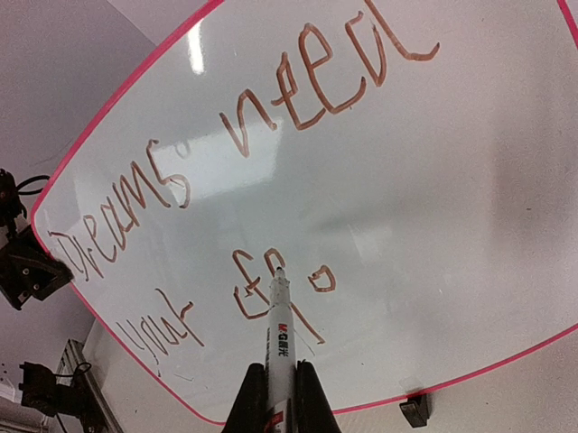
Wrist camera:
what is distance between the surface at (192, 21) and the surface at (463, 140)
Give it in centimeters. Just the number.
14.8
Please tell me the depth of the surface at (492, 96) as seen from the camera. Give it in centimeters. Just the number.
11.7
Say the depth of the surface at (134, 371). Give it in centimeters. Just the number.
45.8
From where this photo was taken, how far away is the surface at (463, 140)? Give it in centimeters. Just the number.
13.0
